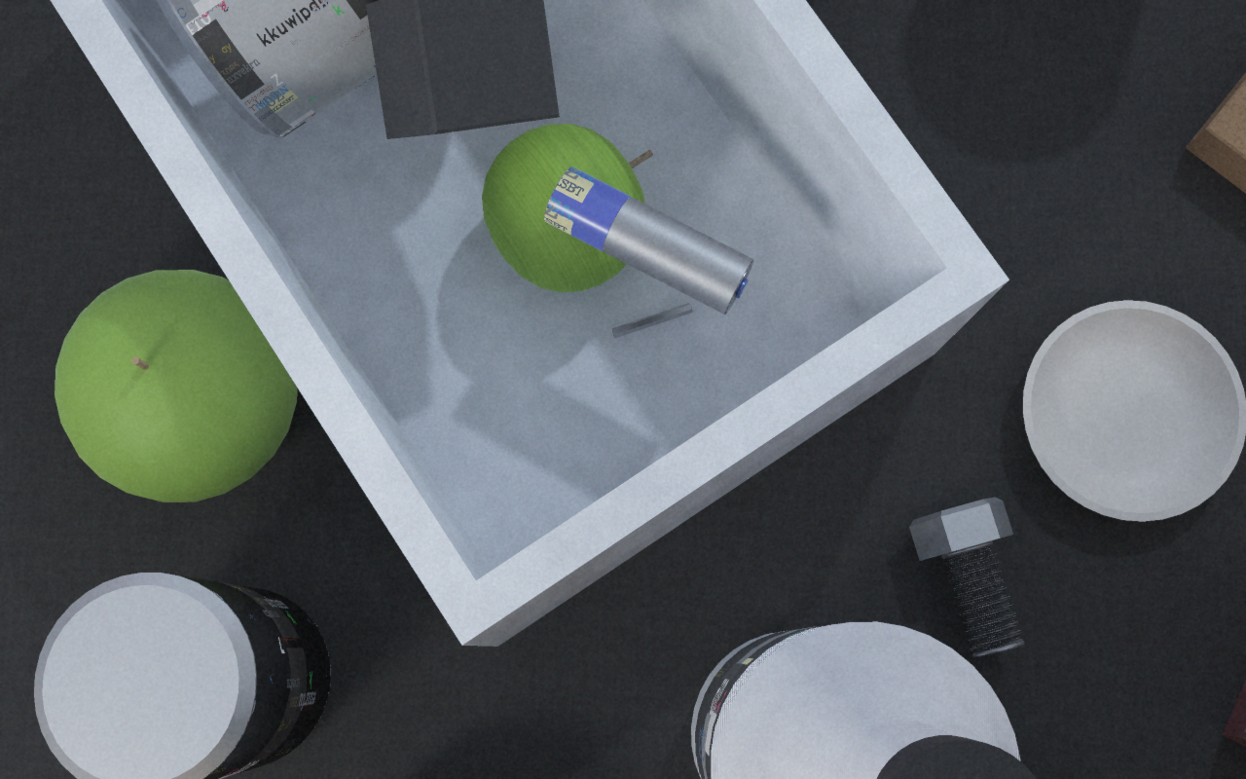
Question: Quick one: depth of the battery @ (648, 240) (cm)? Roughly is fine. Leave out the unit.
Answer: 51

Question: Between the bolt @ (972, 567) and the can @ (178, 679), which is at greater depth?
Answer: bolt

Question: Determine whether the spot at pixel (574, 268) is located at a distance greater than 100 centimetres from the camera. (yes/no)
Answer: no

Question: Which is more close to camera, the spot at pixel (559, 50) or the spot at pixel (60, 380)?
Answer: spot at pixel (60, 380)

Question: What's the depth of the bowl @ (1134, 410) in this frame (cm)? Roughly is fine. Leave out the unit.
Answer: 58

